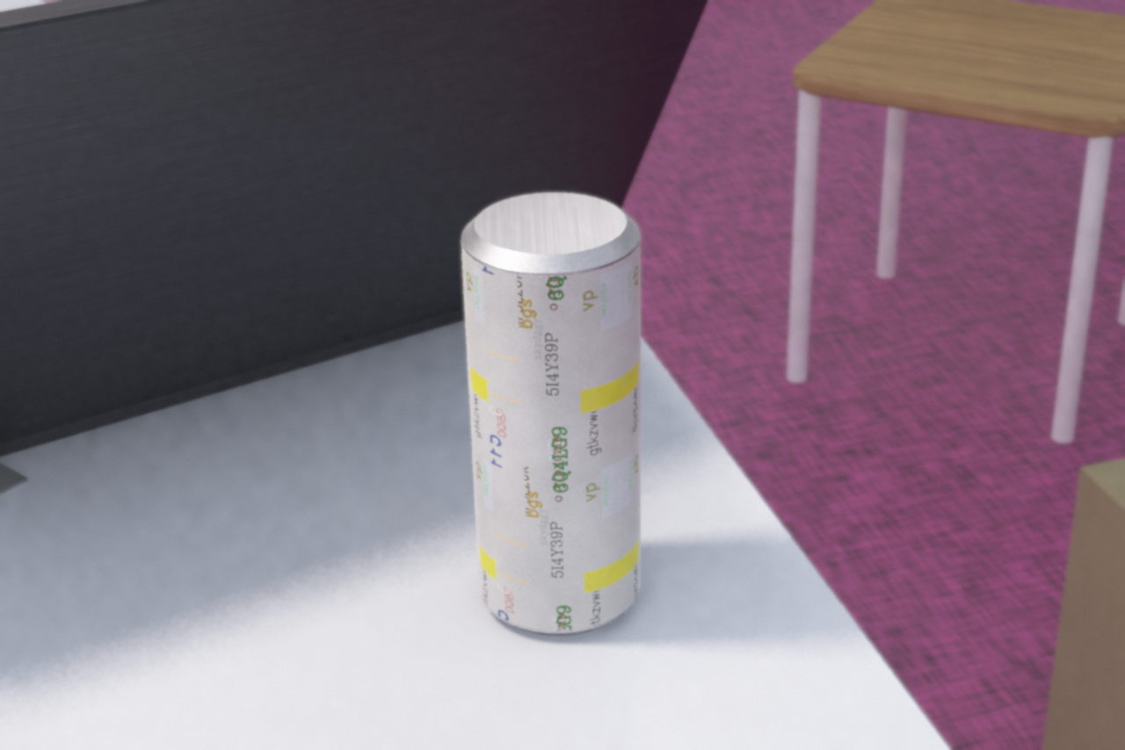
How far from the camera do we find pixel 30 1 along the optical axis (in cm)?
106.1

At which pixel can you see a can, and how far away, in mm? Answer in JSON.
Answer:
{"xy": [555, 408], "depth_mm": 537}

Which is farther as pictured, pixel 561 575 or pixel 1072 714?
pixel 1072 714

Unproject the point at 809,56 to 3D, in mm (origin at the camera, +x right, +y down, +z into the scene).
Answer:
(329, -424, 2428)

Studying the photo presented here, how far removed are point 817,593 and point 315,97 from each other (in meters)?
0.233

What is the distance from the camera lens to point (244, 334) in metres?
0.702

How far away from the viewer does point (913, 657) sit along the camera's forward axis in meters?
2.032

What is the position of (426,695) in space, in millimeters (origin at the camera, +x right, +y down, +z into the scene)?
(-41, 98, 557)

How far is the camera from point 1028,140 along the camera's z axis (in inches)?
133.36

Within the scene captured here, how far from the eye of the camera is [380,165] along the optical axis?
0.656m

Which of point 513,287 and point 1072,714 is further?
point 1072,714

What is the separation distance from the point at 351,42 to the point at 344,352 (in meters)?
0.186

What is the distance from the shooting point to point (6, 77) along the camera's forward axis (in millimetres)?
528

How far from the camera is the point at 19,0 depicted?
106.6cm

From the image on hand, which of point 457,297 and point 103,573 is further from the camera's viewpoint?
point 457,297

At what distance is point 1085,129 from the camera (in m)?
2.222

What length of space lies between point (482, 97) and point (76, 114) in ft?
0.509

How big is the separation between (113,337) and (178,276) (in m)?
0.035
